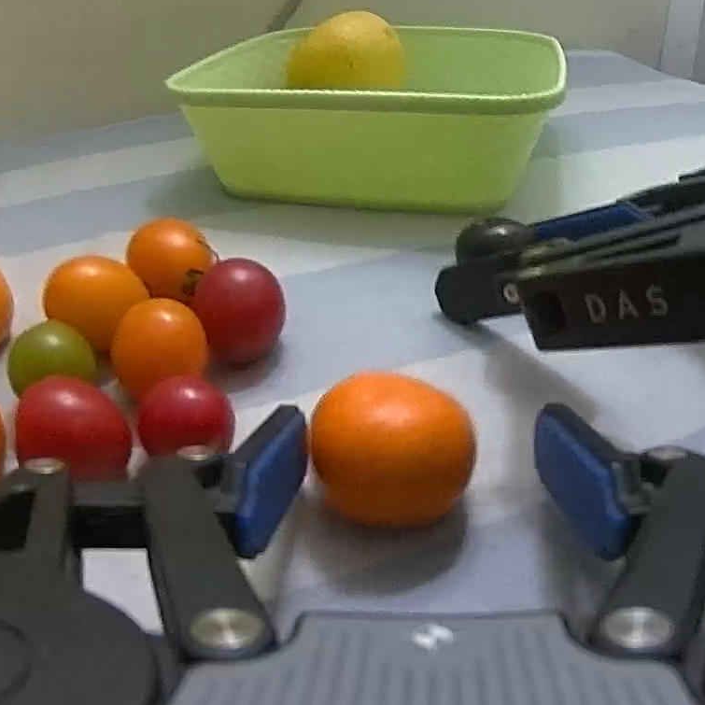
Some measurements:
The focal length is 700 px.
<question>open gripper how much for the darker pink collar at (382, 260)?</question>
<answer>not visible</answer>
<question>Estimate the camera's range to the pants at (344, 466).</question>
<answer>no pants in view</answer>
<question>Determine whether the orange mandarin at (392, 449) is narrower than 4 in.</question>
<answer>yes</answer>
